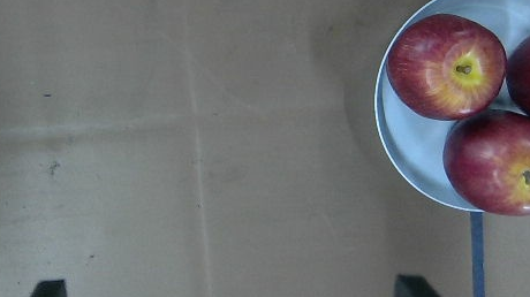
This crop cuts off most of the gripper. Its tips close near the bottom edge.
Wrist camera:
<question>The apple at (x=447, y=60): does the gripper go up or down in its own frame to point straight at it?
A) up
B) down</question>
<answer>A</answer>
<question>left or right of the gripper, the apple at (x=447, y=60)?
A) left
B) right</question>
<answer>B</answer>
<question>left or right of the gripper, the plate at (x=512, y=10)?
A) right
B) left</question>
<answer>A</answer>
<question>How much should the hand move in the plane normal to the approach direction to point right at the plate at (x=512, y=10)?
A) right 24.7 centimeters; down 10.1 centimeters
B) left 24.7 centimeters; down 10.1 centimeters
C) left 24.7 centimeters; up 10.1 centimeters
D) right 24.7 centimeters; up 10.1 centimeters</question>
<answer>D</answer>
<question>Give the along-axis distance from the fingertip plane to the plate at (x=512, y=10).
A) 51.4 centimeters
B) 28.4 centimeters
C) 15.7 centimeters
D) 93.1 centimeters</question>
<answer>B</answer>
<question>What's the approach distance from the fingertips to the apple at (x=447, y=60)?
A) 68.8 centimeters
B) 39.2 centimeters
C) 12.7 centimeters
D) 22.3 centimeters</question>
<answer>D</answer>
